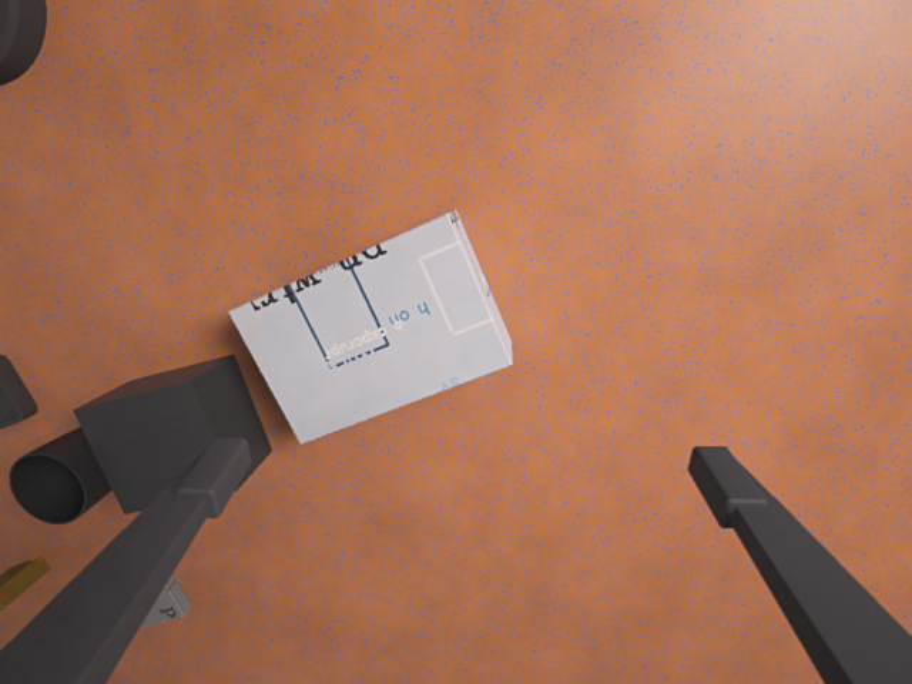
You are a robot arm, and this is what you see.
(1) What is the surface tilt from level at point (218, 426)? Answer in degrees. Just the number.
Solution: 89
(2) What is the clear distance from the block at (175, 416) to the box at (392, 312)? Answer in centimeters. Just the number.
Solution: 3.7
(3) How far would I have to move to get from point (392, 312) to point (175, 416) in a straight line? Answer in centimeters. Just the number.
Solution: 13.8
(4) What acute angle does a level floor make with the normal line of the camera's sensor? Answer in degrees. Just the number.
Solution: 73
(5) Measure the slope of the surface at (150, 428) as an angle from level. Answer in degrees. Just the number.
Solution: 0
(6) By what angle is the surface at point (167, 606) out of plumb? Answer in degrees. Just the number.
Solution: 89
